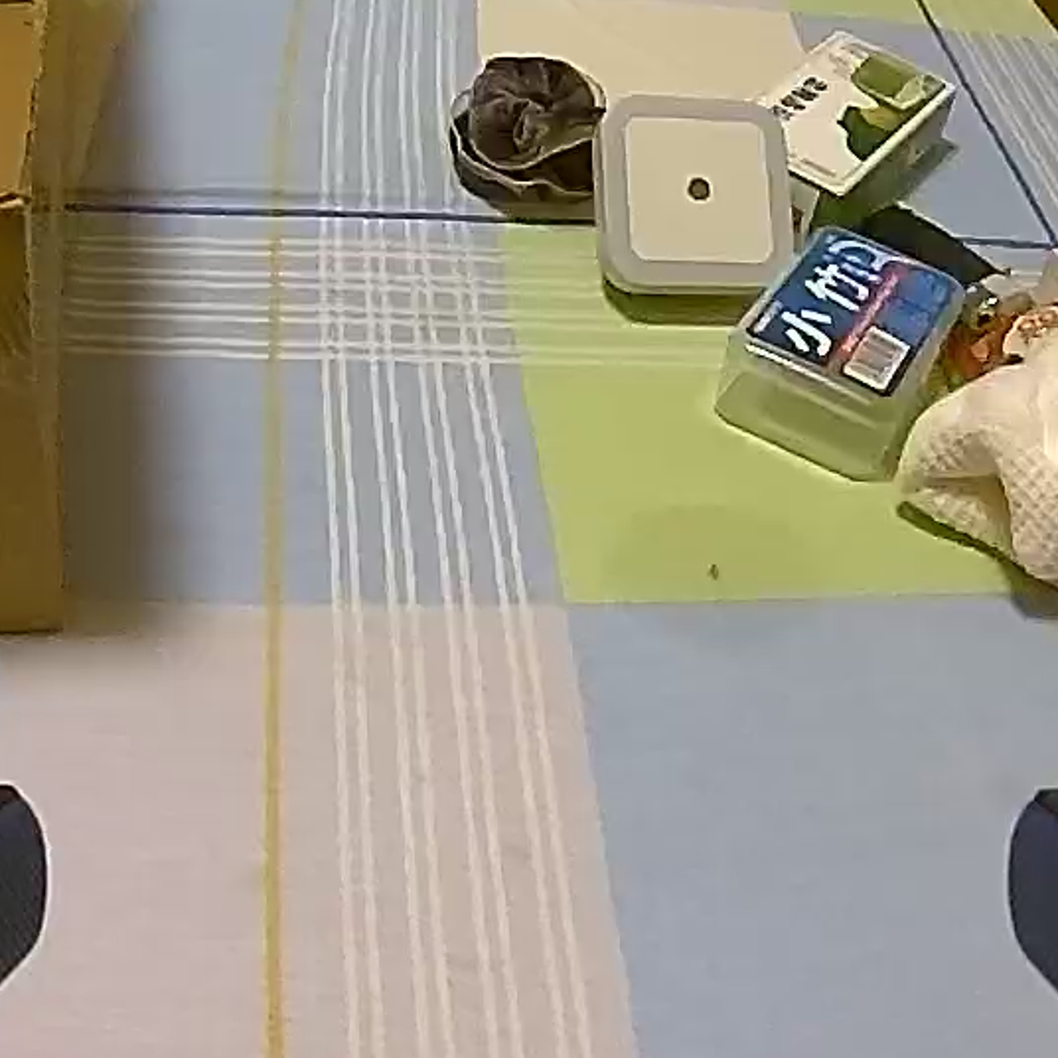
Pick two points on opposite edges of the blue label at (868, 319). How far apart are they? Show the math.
Actual span ≈ 5.0 cm
Edges: (783, 281), (930, 347)
Span in the image = sqrt((930 - 783)^2 + (347 - 281)^2) = 161 px
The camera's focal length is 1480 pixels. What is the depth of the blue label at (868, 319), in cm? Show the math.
Depth = focal length * actual span / span in the image = 1480 * 5.0 / 161 = 46.0 cm
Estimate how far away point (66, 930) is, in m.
0.295
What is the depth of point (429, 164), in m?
0.526
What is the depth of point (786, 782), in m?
0.354
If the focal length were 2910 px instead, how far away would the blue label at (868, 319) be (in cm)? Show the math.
Depth = focal length * actual span / span in the image = 2910 * 5.0 / 161 = 90.4 cm
